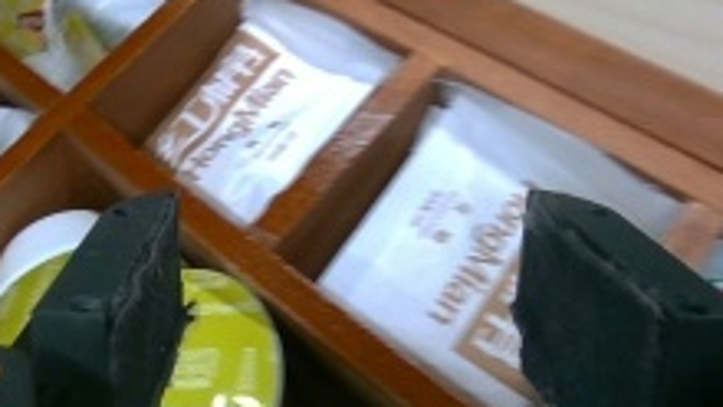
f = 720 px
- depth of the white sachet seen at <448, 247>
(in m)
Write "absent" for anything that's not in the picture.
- 0.147m
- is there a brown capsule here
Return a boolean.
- false
